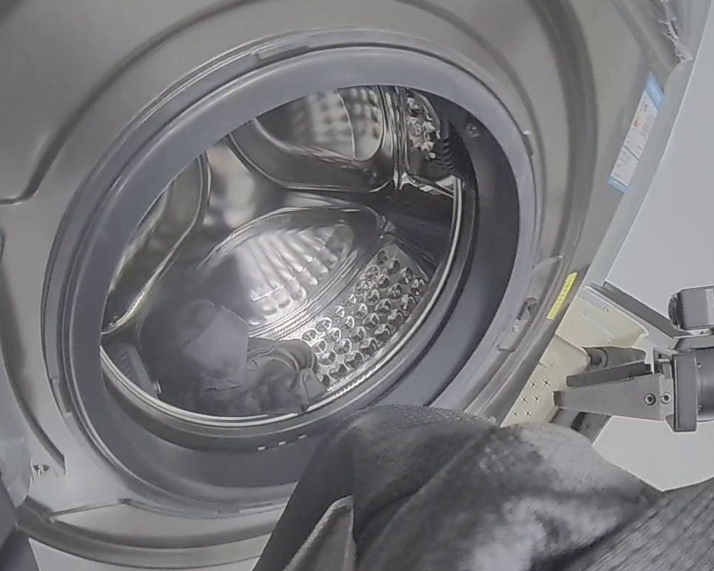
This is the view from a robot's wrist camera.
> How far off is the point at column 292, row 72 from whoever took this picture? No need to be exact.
0.13 metres.
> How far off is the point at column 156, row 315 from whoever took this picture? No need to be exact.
0.44 metres.
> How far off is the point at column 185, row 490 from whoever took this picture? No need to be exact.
0.21 metres.
